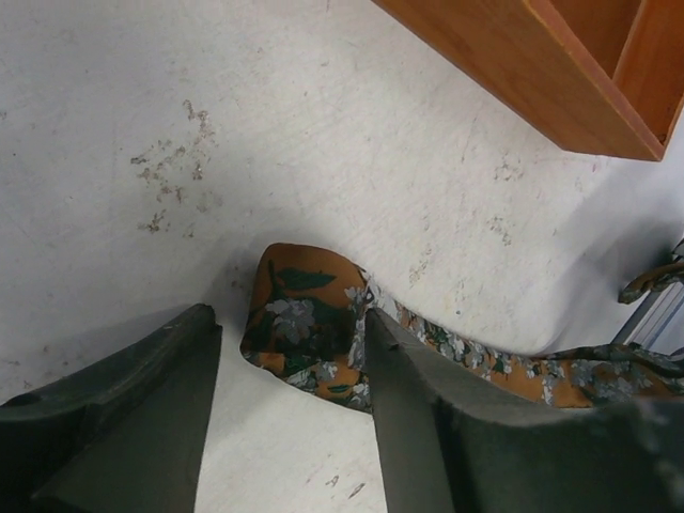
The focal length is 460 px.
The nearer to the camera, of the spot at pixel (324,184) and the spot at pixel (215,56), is the spot at pixel (215,56).
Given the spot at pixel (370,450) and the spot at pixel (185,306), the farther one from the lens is the spot at pixel (370,450).
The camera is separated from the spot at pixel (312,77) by 5.9 in.
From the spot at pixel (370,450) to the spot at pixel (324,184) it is 5.8 in.
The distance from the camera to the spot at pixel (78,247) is 4.6 in.
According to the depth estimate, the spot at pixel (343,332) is 5.8 in from the camera.
